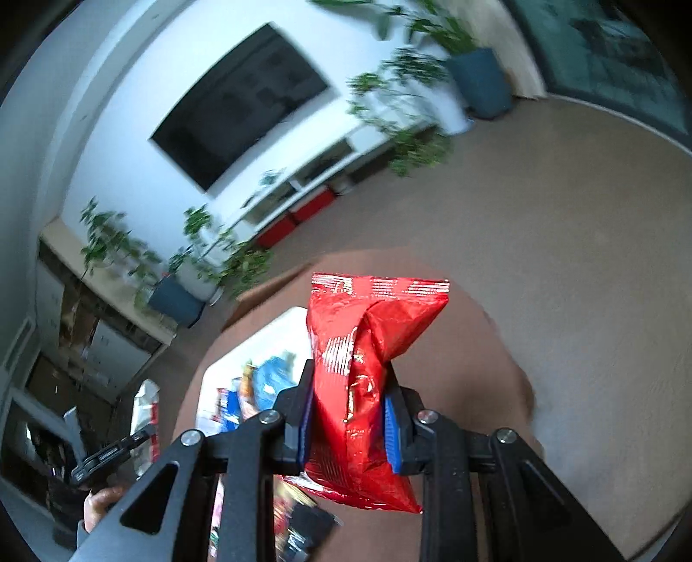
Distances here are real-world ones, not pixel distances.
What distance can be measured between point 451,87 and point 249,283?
2096 mm

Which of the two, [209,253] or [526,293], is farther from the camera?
[209,253]

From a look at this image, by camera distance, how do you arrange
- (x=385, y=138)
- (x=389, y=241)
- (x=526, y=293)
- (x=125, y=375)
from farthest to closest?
(x=125, y=375) > (x=385, y=138) > (x=389, y=241) > (x=526, y=293)

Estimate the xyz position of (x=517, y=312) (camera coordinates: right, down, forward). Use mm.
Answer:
(508, 37, 671)

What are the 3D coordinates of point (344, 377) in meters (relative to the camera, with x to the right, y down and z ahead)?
(-0.001, 0.026, 0.088)

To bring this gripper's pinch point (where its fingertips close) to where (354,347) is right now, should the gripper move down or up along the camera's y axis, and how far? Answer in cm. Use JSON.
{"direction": "up", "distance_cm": 2.0}

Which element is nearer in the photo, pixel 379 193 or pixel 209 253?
pixel 379 193

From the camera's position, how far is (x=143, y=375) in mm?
2745

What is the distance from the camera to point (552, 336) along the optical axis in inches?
22.20

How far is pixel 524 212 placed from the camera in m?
0.842

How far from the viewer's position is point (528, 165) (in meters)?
0.951

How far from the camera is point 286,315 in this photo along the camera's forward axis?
0.396 m

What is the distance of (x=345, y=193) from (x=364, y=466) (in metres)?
2.004

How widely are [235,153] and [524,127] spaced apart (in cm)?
207.0

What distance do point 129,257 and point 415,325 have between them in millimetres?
2857

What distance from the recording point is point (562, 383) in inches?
18.98

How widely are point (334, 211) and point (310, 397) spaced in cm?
185.2

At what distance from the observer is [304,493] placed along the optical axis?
0.733 feet

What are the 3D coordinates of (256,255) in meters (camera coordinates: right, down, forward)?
(-0.714, -0.354, 2.014)

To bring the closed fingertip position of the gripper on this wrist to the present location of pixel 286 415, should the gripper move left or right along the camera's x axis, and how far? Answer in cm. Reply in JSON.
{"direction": "left", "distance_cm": 2.0}

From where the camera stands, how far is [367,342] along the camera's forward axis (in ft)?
0.311

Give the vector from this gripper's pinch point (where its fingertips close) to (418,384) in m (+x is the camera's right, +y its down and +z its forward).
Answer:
(0.068, 0.046, 0.112)

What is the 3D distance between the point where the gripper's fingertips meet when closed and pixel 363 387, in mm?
42

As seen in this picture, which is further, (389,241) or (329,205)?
(329,205)

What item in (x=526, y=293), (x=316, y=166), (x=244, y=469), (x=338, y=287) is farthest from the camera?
(x=316, y=166)

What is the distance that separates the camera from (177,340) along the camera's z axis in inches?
98.91

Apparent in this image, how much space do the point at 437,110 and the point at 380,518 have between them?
202.0 cm
